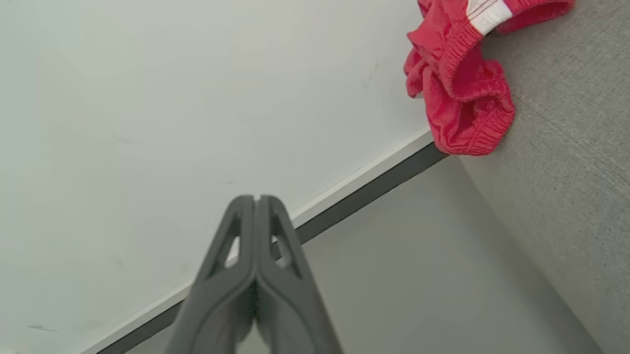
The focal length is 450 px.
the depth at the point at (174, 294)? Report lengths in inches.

That's 34.5 inches.

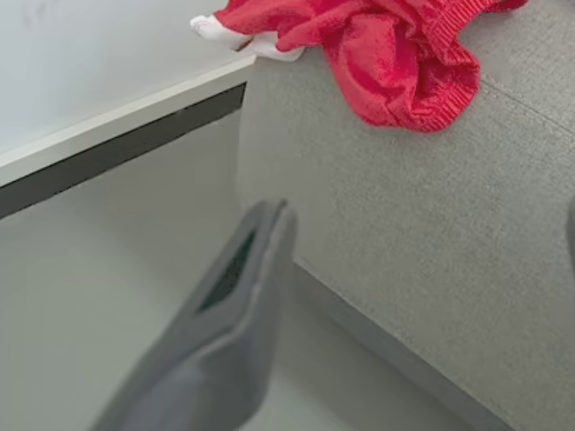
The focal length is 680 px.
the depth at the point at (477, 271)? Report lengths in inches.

That's 17.3 inches.

